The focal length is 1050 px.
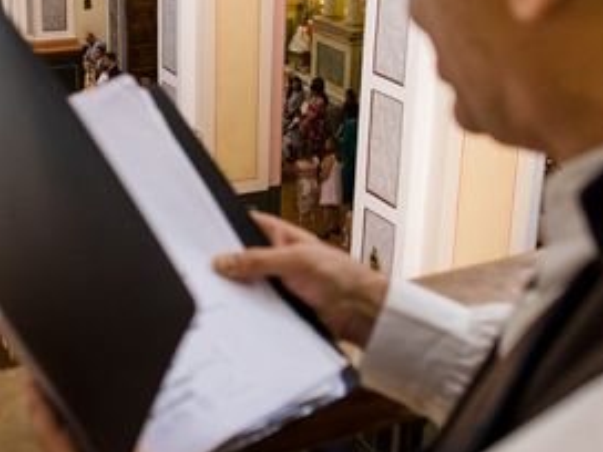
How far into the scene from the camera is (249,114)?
32.1 feet

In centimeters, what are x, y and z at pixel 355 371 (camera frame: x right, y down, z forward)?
(6, 16, 119)

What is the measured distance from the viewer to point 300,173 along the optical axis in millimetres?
9951

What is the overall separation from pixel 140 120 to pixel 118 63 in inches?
496

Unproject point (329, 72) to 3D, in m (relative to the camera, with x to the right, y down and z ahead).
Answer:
(0.37, -2.08, 14.13)

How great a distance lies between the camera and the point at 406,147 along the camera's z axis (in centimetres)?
656

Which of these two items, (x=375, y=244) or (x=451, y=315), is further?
(x=375, y=244)

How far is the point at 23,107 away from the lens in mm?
795

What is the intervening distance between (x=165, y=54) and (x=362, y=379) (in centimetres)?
906

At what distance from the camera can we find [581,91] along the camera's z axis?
0.87 m

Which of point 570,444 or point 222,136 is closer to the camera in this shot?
point 570,444

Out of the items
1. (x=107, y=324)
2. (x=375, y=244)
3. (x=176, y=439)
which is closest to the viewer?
(x=107, y=324)

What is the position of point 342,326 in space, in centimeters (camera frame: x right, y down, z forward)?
(5, 12, 130)

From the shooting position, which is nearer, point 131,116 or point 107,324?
point 107,324

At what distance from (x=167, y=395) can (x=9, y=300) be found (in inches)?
8.8

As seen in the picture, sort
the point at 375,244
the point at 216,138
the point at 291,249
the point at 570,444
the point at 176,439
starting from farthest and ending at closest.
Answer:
the point at 216,138 → the point at 375,244 → the point at 291,249 → the point at 176,439 → the point at 570,444

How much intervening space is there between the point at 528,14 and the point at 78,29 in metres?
13.0

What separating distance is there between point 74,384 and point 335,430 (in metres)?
0.42

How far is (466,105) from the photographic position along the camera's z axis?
3.35 feet

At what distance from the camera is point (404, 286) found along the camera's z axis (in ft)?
4.29

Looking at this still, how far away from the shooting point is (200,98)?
9.44m

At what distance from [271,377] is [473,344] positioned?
30 cm

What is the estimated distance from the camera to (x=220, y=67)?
943cm
